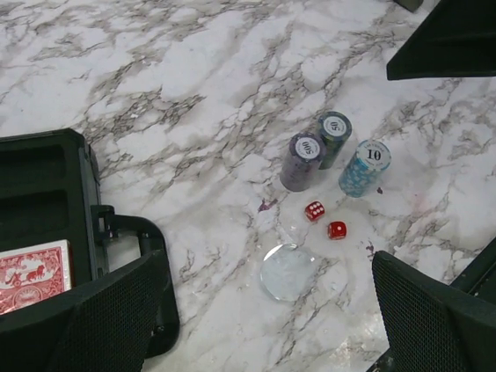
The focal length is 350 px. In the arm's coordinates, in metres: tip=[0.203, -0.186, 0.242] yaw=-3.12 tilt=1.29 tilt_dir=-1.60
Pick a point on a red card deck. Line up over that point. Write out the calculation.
Red card deck: at (36, 272)
Spot straight below the gripper: (244, 321)
Error right in the image ≈ -0.178 m
Error up in the image ≈ 0.029 m
Image right, in the arm's axes = (cos(yaw), sin(yaw)) = (cos(-3.12), sin(-3.12)) = (-1.000, -0.022)
Image up, in the arm's axes = (-sin(yaw), cos(yaw)) = (0.022, -1.000)
Move = error right × image right + error up × image up = -0.178 × (-1.000, -0.022) + 0.029 × (0.022, -1.000) = (0.179, -0.025) m
Goal = tip + move = (0.203, -0.186) + (0.179, -0.025) = (0.382, -0.211) m
Length of the move = √(0.179² + (-0.025)²) = 0.181 m
Lined up before moving (within 0.02 m)? 0.181 ≥ 0.02, so no
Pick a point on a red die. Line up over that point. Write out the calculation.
Red die: at (337, 228)
Spot straight below the gripper: (244, 321)
Error right in the image ≈ 0.100 m
Error up in the image ≈ 0.101 m
Image right, in the arm's axes = (cos(yaw), sin(yaw)) = (cos(-3.12), sin(-3.12)) = (-1.000, -0.022)
Image up, in the arm's axes = (-sin(yaw), cos(yaw)) = (0.022, -1.000)
Move = error right × image right + error up × image up = 0.100 × (-1.000, -0.022) + 0.101 × (0.022, -1.000) = (-0.098, -0.103) m
Goal = tip + move = (0.203, -0.186) + (-0.098, -0.103) = (0.105, -0.289) m
Length of the move = √((-0.098)² + (-0.103)²) = 0.142 m
Lined up before moving (within 0.02 m)? 0.142 ≥ 0.02, so no
